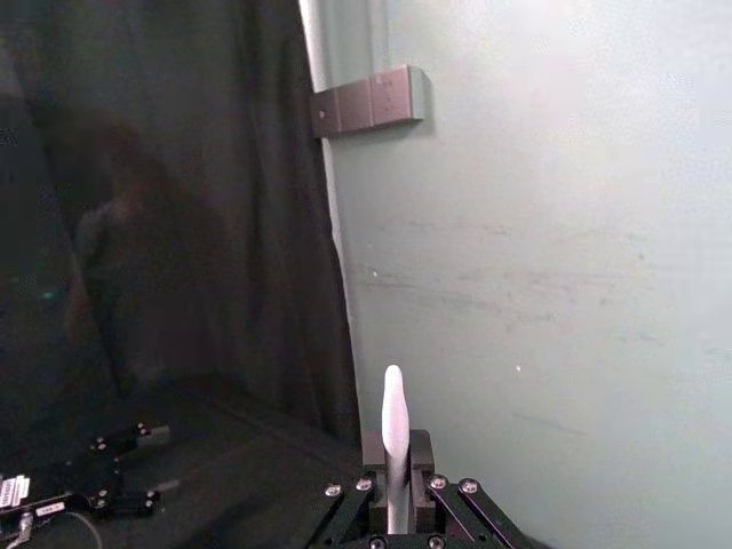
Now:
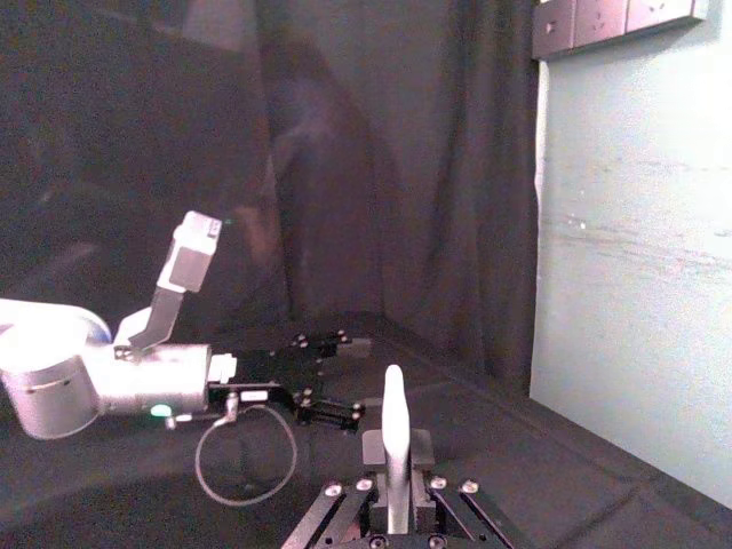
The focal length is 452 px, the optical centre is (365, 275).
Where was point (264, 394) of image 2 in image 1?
[60, 504]
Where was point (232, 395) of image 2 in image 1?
[26, 514]
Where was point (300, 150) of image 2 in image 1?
[104, 236]
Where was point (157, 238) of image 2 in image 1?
out of view
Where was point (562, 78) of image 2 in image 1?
[340, 153]
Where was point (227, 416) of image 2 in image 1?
[19, 537]
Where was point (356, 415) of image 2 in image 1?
[149, 503]
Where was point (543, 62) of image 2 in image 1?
[325, 139]
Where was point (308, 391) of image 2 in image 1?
[103, 492]
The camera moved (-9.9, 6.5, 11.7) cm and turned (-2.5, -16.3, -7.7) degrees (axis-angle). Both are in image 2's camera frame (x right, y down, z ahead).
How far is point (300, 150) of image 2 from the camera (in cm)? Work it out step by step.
Same point in image 1: (104, 236)
Lens distortion: small
With the camera's turn undone = (104, 236) rotated by (2.5, 16.3, 7.7) degrees = (261, 198)
Parallax in y = 198 − 150 = 48 px
Pixels from centre = 198 − 275 = -77 px
Depth = (focal length × move down − pixels from centre × move ahead) ÷ parallax = (452 × 6.5 − (-77) × 11.7) ÷ 48 = (2938 − (-900.9)) ÷ 48 = 3838.9 ÷ 48 = 80.0 cm
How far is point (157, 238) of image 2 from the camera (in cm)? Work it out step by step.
Same point in image 1: out of view, so can't triangulate
Depth ≈ 76.1 cm
